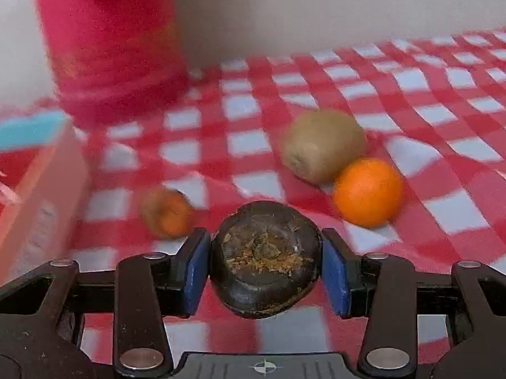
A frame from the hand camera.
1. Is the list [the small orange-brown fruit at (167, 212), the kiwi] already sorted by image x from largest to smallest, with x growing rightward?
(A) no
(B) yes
A
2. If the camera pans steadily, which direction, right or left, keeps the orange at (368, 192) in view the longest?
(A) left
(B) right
B
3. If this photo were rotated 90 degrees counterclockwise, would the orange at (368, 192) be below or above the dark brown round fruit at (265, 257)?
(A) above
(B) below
A
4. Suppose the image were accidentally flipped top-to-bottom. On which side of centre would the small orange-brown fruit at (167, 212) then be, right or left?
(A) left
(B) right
A
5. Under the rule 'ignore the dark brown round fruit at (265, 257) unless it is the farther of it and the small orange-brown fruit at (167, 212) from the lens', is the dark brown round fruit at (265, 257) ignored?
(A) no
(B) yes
B
